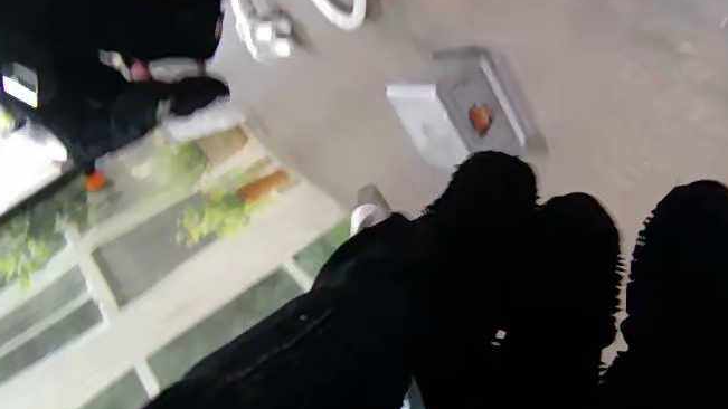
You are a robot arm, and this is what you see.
> Please report the distance between the lens and point column 255, row 133.
a) 134.5 centimetres b) 293.9 centimetres c) 91.0 centimetres d) 198.8 centimetres
c) 91.0 centimetres
> Is the camera closer to point column 73, row 297 than to point column 321, row 148?
a) No b) Yes
a) No
> which one closer to camera, point column 706, row 171 or point column 71, row 234?
a) point column 706, row 171 b) point column 71, row 234
a) point column 706, row 171
> Give the depth of point column 612, row 180 relative to the camera.
a) 21.8 centimetres b) 4.8 centimetres c) 10.3 centimetres
a) 21.8 centimetres
> what depth is point column 181, row 263 at
a) 15.1 centimetres b) 79.4 centimetres c) 45.6 centimetres d) 26.2 centimetres
b) 79.4 centimetres
